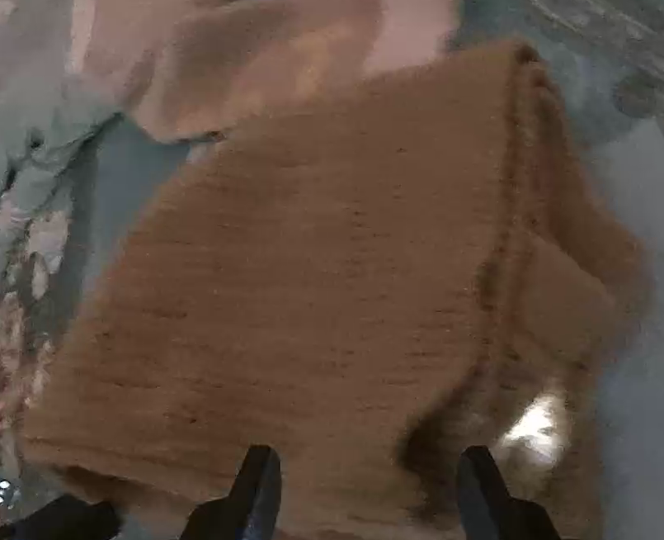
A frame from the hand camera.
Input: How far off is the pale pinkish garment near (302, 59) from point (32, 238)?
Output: Around 57.9 cm.
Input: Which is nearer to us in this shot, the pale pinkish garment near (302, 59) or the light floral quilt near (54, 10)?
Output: The pale pinkish garment.
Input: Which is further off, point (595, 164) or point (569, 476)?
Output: Point (595, 164).
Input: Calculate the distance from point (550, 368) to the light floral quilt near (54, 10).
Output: Around 87.6 cm.
